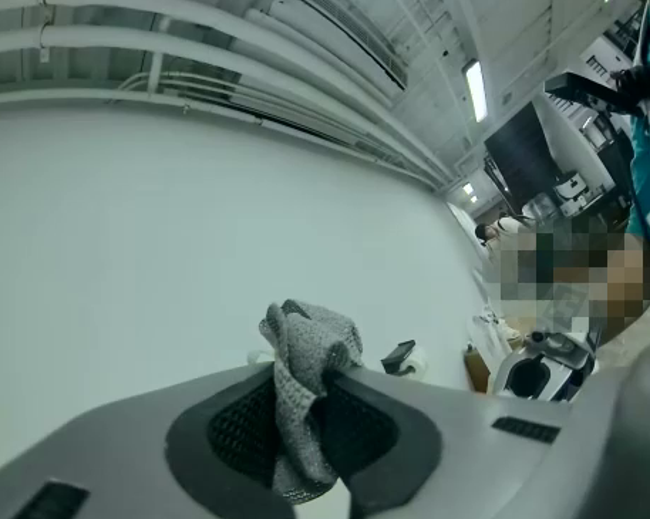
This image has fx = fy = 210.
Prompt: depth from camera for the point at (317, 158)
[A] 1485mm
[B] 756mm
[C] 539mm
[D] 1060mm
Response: A

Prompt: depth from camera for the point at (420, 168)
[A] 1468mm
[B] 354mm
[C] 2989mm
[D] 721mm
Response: C

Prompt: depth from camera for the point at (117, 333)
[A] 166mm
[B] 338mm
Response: B

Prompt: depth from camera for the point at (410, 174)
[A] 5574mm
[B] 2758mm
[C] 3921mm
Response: B

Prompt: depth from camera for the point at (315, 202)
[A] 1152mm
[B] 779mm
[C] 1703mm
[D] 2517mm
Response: A

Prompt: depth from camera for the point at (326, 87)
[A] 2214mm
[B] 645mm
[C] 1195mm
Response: C

